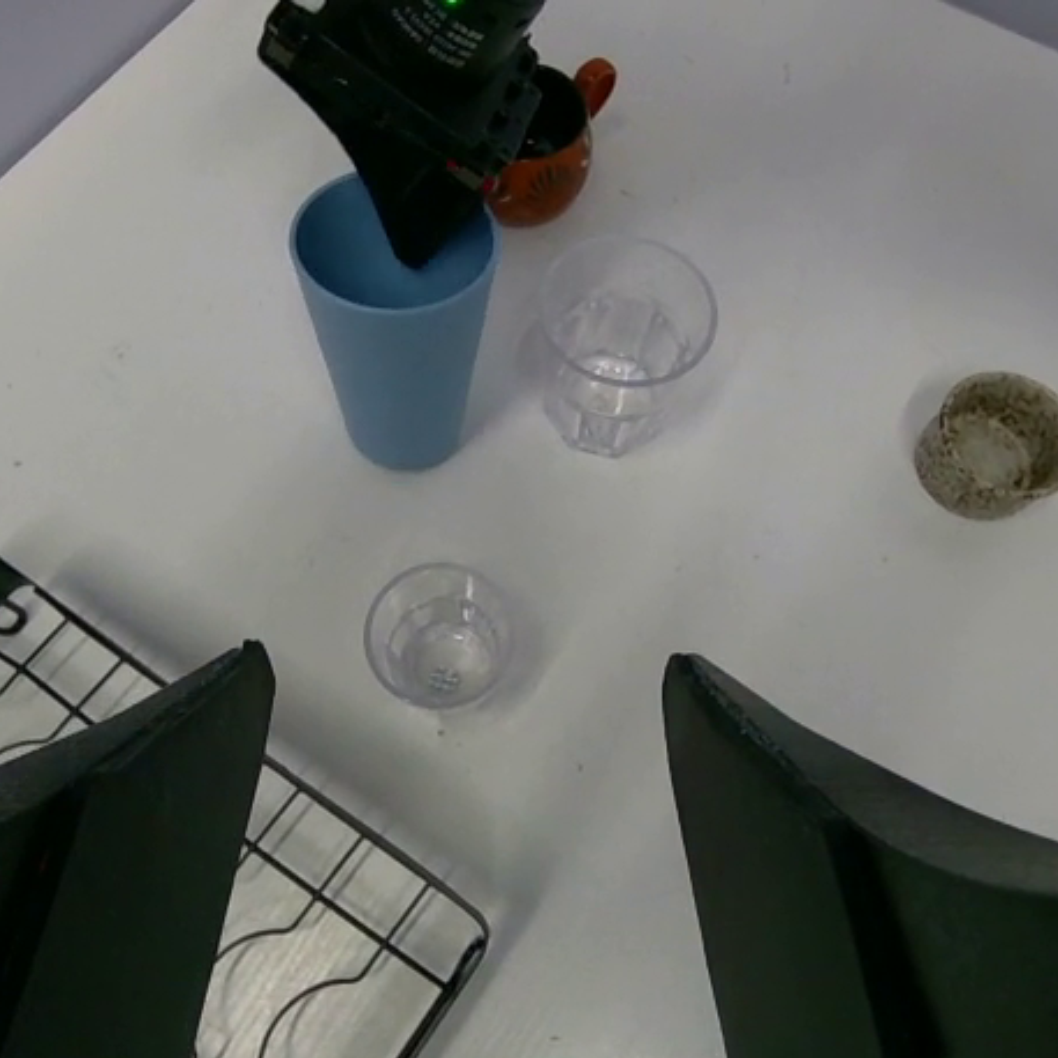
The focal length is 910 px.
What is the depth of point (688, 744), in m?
0.133
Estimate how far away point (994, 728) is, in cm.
44.2
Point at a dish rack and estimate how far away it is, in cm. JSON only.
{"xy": [350, 948], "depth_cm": 40.1}
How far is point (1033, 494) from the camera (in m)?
0.448
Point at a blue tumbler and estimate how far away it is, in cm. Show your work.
Location: (397, 325)
Edges: (309, 310), (477, 343)
Size in the image = √((477 − 309)² + (343 − 310)²) = 171 px
Actual size ≈ 7.4 cm
Distance = focal length × actual size / size in the image = 910 × 7.4 / 171 = 39.4 cm
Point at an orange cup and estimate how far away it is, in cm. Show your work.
Location: (540, 184)
Edges: (523, 226), (584, 66)
Size in the image = √((584 − 523)² + (226 − 66)²) = 171 px
Actual size ≈ 9.5 cm
Distance = focal length × actual size / size in the image = 910 × 9.5 / 171 = 50.6 cm
